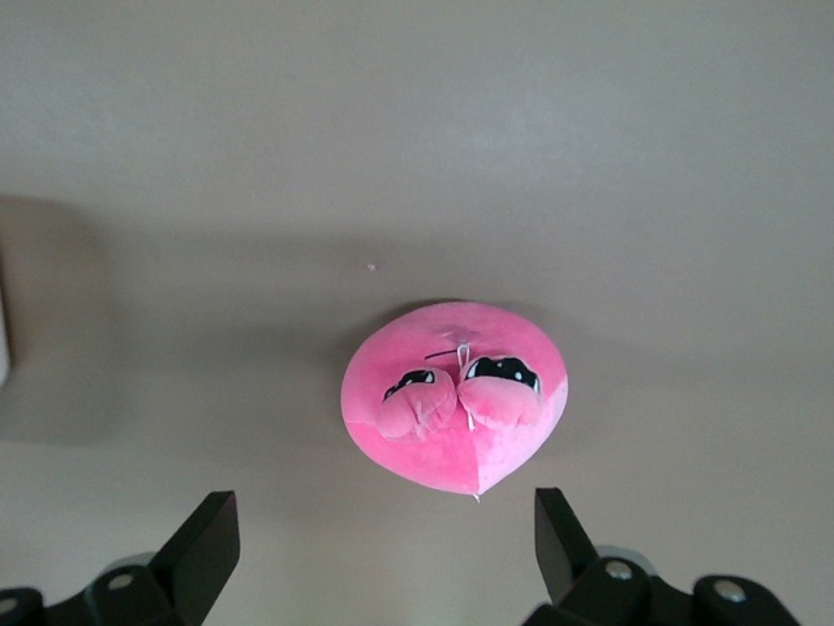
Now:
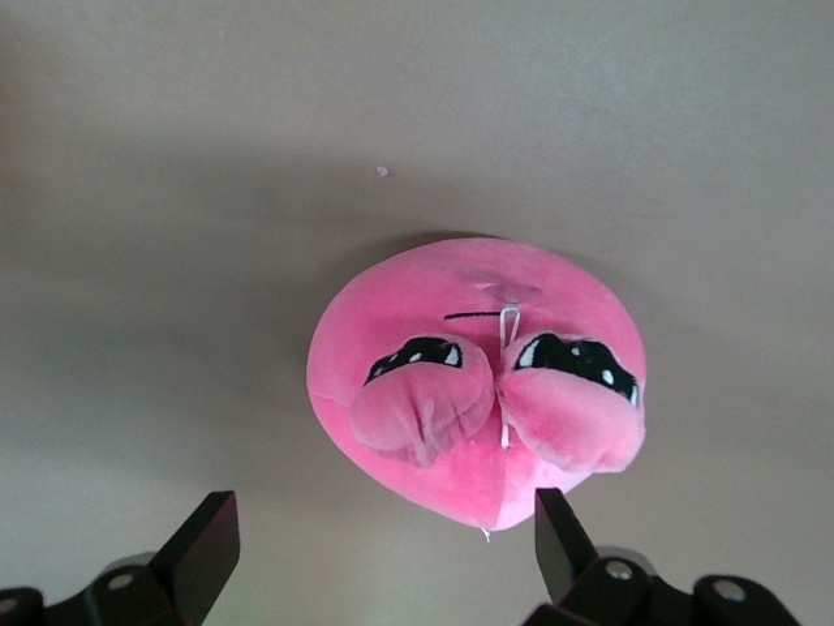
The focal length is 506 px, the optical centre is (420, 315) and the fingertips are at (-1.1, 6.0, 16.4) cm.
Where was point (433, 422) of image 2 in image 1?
[422, 413]
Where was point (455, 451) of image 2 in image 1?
[443, 438]
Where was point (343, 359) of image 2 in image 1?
[366, 394]
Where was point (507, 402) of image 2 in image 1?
[463, 398]
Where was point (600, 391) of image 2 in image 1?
[512, 384]
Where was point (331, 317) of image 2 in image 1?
[353, 370]
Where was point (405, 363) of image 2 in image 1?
[403, 386]
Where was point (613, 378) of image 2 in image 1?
[521, 376]
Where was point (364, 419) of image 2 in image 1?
[384, 420]
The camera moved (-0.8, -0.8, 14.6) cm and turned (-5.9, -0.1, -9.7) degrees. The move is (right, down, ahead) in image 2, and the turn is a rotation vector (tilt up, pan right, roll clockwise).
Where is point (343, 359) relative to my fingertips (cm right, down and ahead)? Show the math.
Same point in image 1: (366, 394)
Lens distortion: small
Without the rotation = (366, 394) rotated by (5.9, 0.1, 9.7) degrees = (359, 332)
Shift in y = 332 - 359 = -27 px
Pixels from centre = 332 - 315 = 17 px
Depth = (focal length · move down - pixels from centre · move ahead) / shift = (506 · (-0.8) - 17 · 14.6) / (-27) = (-404.8 - 248.2) / (-27) = -653 / (-27) = 24.2 cm
Right of the camera = (x - centre x) · depth / focal length = (343 - 420) · 24.2 / 506 = -3.7 cm
Down from the camera = (y - centre y) · depth / focal length = (359 - 315) · 24.2 / 506 = 2.1 cm
Offset = (right, down, depth) - fingertips = (-3.7, 2.1, 24.2) - (-1.1, 6.0, 16.4) = (-2.6, -3.9, 7.8) cm
Would the fingertips close on that exact spot? no
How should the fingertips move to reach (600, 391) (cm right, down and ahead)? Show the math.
Same point in image 1: (512, 384)
Lens distortion: small
Without the rotation = (512, 384) rotated by (5.9, 0.1, 9.7) degrees = (504, 346)
Shift in x = 504 - 600 = -96 px
Pixels from centre = 504 - 420 = 84 px
Depth = (focal length · move right - pixels from centre · move ahead) / shift = (506 · (-0.8) - 84 · 14.6) / (-96) = (-404.8 - 1226.4) / (-96) = -1631.2 / (-96) = 17.0 cm
Right of the camera = (x - centre x) · depth / focal length = (600 - 420) · 17.0 / 506 = 6.0 cm
Down from the camera = (y - centre y) · depth / focal length = (391 - 315) · 17.0 / 506 = 2.6 cm
Offset = (right, down, depth) - fingertips = (6.0, 2.6, 17.0) - (-1.1, 6.0, 16.4) = (7.1, -3.4, 0.6) cm
Would the fingertips close on that exact spot? no
